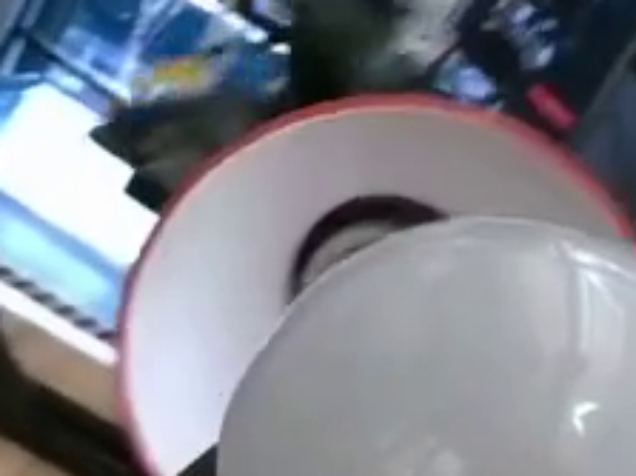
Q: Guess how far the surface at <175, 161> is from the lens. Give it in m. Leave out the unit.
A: 0.42
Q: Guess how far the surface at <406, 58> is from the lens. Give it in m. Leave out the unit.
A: 0.46
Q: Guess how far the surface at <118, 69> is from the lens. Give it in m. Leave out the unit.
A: 3.51
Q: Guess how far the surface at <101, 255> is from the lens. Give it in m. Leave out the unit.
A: 3.14
